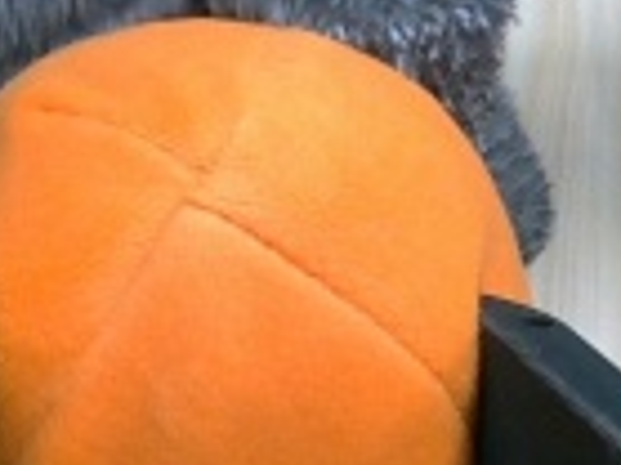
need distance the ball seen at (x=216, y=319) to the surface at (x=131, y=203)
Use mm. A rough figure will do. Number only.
13
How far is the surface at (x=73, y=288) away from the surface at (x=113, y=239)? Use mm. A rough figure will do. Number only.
6
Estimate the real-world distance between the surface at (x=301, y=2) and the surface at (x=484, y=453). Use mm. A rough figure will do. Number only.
75
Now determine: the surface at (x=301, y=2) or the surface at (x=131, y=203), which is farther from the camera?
surface at (x=301, y=2)
